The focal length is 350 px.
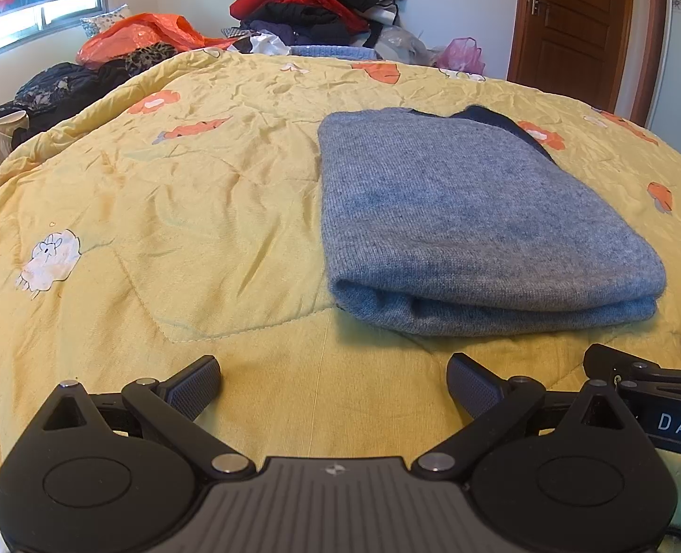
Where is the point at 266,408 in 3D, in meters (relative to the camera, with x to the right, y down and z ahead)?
(-0.030, 0.054, 0.134)

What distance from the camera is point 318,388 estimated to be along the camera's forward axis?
0.464 feet

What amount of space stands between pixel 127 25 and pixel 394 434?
3.914 feet

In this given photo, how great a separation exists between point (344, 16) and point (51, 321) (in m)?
1.87

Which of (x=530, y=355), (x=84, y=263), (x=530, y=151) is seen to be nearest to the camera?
(x=530, y=355)

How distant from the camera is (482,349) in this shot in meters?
0.15

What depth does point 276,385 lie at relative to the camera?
0.14 metres

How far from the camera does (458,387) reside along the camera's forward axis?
0.415 ft

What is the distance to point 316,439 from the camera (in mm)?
125

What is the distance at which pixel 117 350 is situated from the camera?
0.15m

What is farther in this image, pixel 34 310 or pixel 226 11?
pixel 226 11

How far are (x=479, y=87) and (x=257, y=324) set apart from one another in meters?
0.60

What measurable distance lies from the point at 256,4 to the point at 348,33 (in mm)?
512

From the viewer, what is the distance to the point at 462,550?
0.124 ft

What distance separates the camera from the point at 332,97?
1.480ft

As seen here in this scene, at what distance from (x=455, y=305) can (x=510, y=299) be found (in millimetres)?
27

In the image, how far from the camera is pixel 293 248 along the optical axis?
0.21m

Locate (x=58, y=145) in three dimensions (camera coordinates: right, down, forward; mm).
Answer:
(-436, -204, 387)

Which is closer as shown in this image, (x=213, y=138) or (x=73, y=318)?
(x=73, y=318)

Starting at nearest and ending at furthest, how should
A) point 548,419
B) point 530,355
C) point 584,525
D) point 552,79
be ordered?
point 584,525 → point 548,419 → point 530,355 → point 552,79

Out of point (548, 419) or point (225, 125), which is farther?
point (225, 125)

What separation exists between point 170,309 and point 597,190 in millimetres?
395

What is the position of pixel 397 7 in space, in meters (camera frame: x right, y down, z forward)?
(0.379, -1.745, 1.779)
